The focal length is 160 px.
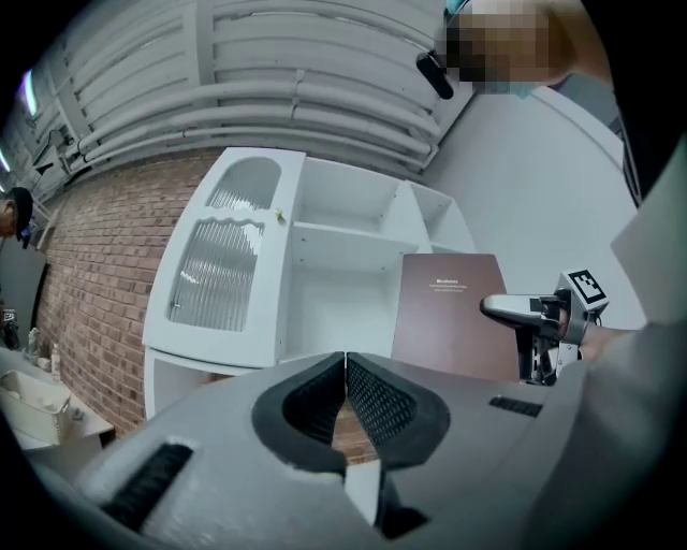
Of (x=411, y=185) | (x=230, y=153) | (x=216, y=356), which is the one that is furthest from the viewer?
(x=411, y=185)

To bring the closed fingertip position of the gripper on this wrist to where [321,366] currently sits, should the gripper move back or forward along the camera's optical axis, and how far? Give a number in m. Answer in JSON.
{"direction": "back", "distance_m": 0.021}

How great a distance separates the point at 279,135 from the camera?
88.9 cm

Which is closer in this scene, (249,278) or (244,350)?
(244,350)

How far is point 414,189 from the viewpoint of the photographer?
60.3 cm

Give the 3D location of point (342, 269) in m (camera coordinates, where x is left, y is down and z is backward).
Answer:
(0.004, -0.021, -0.621)

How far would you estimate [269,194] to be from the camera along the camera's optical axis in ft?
1.270

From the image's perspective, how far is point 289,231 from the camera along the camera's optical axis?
360 mm

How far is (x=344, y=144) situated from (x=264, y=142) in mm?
586

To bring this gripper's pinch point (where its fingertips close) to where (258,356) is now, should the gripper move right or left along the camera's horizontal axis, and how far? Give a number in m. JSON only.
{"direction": "left", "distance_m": 0.159}

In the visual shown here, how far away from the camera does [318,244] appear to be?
0.461 meters

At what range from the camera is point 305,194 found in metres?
0.641

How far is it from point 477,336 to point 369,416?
0.594 ft

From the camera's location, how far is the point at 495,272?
19.3 cm

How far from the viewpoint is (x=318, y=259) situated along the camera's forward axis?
0.545m

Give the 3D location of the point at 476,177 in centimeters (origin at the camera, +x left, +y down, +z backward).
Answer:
(-87.1, -64.1, -79.9)

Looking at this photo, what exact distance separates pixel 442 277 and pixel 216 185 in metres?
0.581

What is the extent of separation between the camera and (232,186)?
37.3 cm

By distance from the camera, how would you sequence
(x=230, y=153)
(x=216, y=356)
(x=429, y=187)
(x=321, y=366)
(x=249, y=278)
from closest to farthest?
(x=321, y=366) → (x=216, y=356) → (x=249, y=278) → (x=230, y=153) → (x=429, y=187)

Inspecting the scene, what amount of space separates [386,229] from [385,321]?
1.317ft

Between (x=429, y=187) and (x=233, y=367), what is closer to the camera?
(x=233, y=367)

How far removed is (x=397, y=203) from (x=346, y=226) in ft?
0.818

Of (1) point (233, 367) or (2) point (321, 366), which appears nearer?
(2) point (321, 366)

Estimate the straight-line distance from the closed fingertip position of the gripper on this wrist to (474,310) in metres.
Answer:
0.184

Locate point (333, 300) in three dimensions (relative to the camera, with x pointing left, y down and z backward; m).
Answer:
(0.040, 0.094, -0.586)

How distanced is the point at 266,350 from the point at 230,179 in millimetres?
475

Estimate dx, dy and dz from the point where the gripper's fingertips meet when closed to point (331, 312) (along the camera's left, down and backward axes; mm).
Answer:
(54, 81, -458)
